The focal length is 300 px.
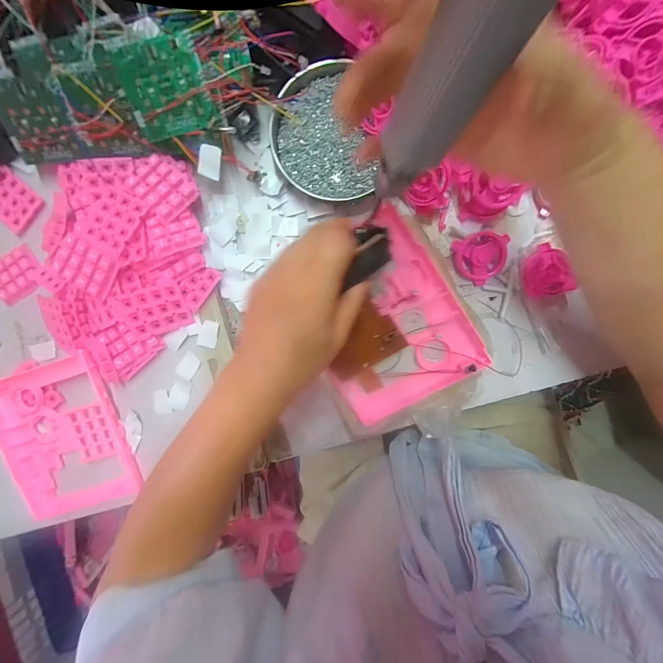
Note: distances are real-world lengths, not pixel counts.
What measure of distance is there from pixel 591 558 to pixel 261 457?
278 millimetres

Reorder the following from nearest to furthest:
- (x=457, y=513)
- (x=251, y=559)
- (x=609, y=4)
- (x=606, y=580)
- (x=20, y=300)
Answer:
1. (x=606, y=580)
2. (x=457, y=513)
3. (x=609, y=4)
4. (x=20, y=300)
5. (x=251, y=559)

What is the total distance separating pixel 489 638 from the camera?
0.506 feet

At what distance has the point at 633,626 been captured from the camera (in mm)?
148

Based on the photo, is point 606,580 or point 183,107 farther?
point 183,107

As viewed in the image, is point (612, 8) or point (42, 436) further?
point (42, 436)

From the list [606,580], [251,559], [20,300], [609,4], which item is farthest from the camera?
[251,559]

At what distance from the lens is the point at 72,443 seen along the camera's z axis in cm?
33.8

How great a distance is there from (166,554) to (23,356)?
0.295 metres

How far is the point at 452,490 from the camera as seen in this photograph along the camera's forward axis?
9.32 inches

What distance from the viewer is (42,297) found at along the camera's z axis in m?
0.318

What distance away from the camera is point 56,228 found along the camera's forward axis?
30.0cm

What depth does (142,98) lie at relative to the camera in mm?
271

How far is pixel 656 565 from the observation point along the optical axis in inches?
6.53

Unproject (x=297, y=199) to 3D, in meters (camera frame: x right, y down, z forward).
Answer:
(-0.037, -0.144, 0.326)

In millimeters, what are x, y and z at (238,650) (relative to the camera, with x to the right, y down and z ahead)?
(-57, 195, 183)

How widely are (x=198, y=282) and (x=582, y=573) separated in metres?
0.378

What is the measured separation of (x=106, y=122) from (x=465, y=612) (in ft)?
1.544

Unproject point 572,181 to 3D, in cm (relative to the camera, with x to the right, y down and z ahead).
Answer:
(14.4, -8.9, 17.8)

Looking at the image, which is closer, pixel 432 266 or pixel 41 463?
pixel 432 266

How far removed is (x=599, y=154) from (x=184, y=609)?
1.217 ft

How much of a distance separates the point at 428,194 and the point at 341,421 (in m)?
0.258

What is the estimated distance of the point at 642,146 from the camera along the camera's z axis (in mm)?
159
